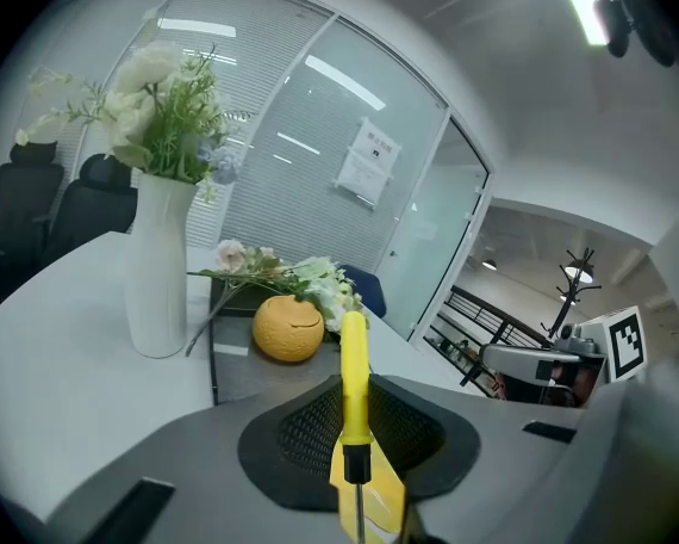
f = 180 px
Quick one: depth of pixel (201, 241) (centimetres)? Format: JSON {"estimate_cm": 86.8}
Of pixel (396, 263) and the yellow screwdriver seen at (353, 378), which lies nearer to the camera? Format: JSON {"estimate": "yellow screwdriver seen at (353, 378)"}
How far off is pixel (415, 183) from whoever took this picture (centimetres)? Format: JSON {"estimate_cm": 124.4}
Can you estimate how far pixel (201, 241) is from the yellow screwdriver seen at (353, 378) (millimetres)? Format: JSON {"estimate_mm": 1106}
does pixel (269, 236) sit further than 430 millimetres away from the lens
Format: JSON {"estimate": true}
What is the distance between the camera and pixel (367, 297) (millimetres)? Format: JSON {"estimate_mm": 1055}
